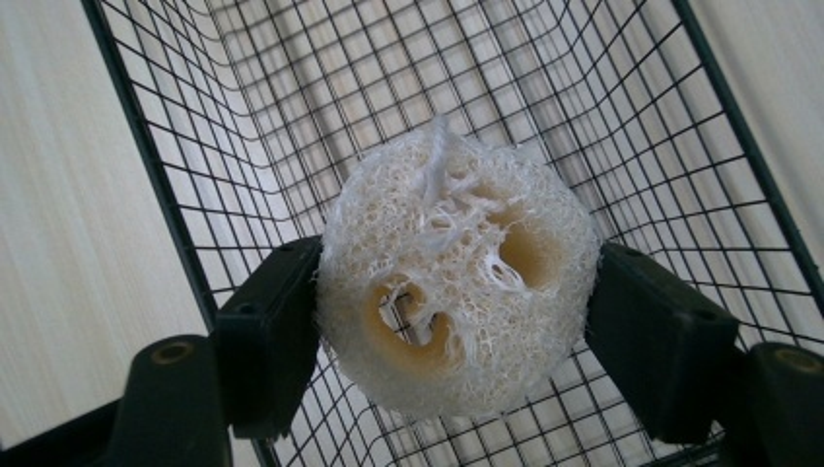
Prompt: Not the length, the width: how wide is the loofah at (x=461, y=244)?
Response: Looks like 5.2 centimetres.

